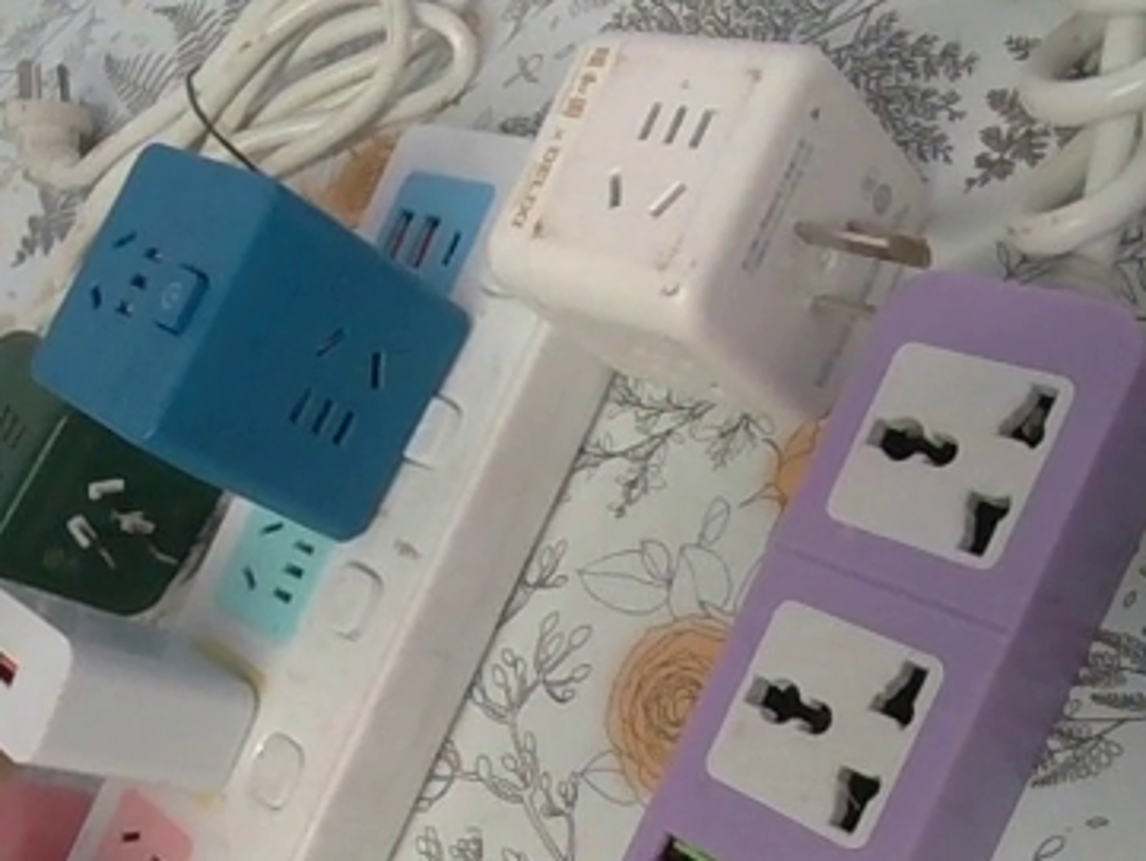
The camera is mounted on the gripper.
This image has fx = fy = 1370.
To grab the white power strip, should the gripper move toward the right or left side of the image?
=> left
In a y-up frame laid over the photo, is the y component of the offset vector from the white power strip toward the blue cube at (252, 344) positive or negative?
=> positive
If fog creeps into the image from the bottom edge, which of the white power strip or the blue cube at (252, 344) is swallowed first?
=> the white power strip
